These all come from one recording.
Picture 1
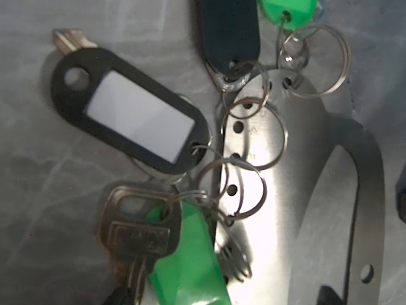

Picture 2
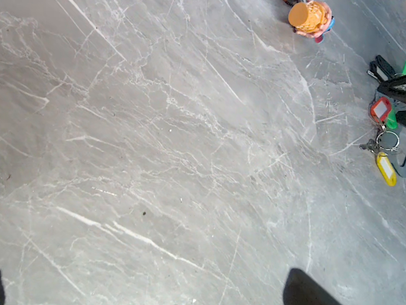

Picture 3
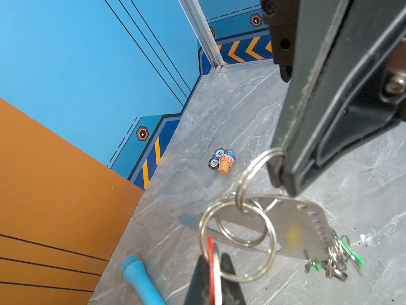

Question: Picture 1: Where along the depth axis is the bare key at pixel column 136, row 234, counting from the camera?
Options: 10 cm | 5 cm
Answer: 10 cm

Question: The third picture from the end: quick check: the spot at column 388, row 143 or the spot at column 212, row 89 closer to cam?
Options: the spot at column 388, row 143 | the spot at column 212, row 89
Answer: the spot at column 212, row 89

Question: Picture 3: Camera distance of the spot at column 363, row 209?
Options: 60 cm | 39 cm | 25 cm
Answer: 39 cm

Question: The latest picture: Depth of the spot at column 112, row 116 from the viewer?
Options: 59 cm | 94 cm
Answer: 59 cm

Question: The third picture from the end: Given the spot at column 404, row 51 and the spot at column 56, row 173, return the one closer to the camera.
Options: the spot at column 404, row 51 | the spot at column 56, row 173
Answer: the spot at column 56, row 173

